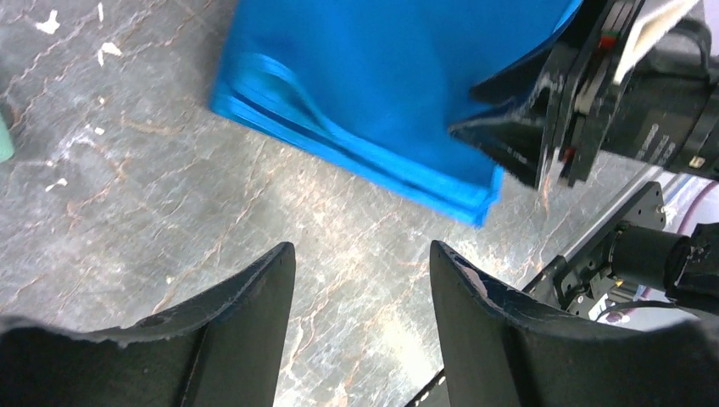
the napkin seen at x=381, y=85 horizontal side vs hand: right
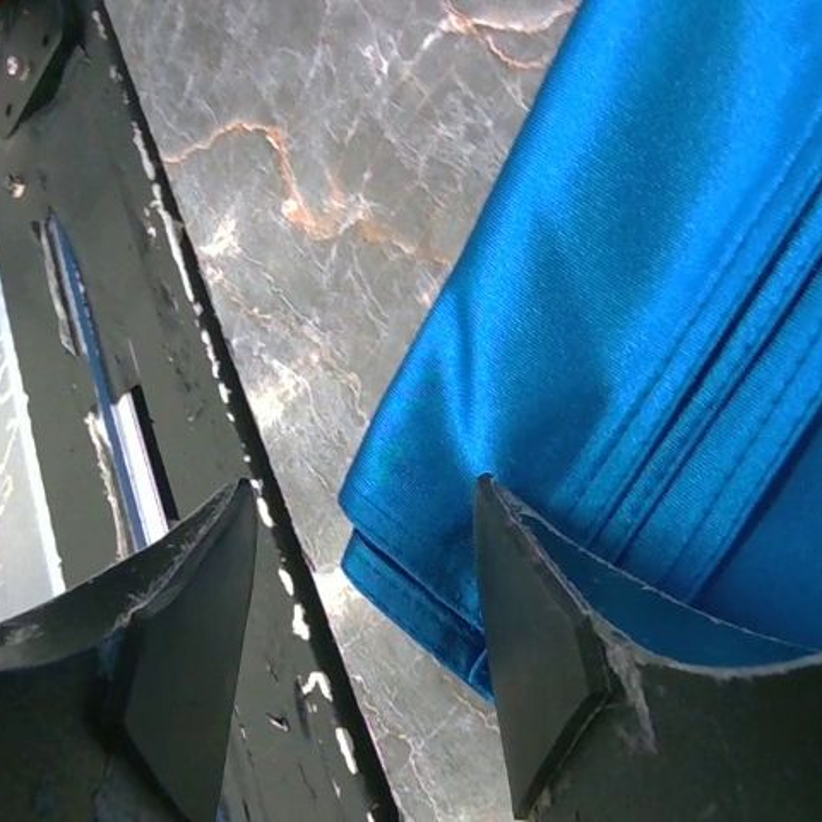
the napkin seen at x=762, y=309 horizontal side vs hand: right
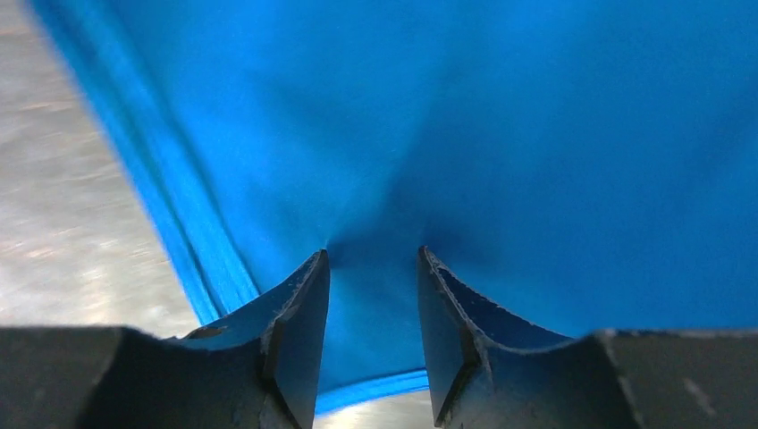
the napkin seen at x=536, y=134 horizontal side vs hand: right
